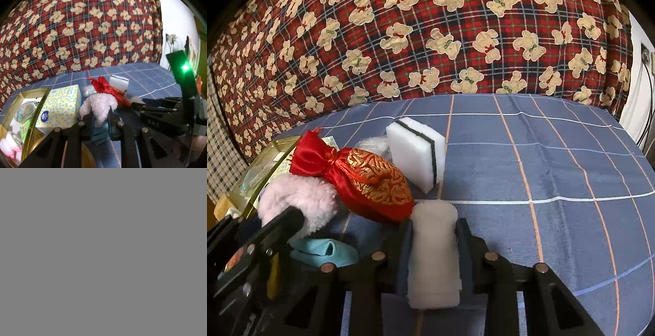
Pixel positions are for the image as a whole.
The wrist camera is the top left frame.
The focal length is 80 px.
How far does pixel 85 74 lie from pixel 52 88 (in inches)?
6.80

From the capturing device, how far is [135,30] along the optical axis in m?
0.36

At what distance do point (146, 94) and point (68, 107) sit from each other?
0.23 meters

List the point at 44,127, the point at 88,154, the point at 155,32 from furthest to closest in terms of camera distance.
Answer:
the point at 155,32, the point at 44,127, the point at 88,154

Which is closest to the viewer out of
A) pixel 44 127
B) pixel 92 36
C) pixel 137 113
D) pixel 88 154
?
pixel 88 154

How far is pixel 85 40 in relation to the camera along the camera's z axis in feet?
1.11

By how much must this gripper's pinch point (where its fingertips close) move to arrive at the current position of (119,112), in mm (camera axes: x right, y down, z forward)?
(47, 25, 59)

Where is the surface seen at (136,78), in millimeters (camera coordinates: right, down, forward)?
(159, -45, 326)

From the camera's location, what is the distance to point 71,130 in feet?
0.21

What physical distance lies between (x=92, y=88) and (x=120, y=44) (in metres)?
0.34

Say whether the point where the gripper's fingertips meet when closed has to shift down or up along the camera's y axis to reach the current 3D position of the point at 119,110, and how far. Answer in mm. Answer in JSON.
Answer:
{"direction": "down", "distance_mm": 23}

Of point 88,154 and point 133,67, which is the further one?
point 133,67

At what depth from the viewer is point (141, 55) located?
477 millimetres

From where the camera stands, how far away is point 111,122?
0.08 metres

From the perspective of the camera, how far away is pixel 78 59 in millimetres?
393

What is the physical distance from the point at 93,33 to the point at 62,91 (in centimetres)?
32.5

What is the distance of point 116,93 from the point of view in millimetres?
154

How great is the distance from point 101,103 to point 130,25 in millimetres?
496

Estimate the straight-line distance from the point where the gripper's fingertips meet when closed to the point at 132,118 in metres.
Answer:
0.09

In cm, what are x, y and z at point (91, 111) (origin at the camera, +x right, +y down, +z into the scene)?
(-1.2, 3.0, 10.0)

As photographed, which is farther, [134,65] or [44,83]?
[134,65]

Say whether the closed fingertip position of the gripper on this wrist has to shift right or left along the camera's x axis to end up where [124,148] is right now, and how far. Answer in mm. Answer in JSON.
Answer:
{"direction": "right", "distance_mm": 17}

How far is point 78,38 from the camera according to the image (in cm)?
32.2

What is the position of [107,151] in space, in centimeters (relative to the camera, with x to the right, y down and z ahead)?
(1.3, 11.6, 11.2)

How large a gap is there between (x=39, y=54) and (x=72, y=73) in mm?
222

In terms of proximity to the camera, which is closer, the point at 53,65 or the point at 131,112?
the point at 131,112

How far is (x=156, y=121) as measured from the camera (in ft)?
0.24
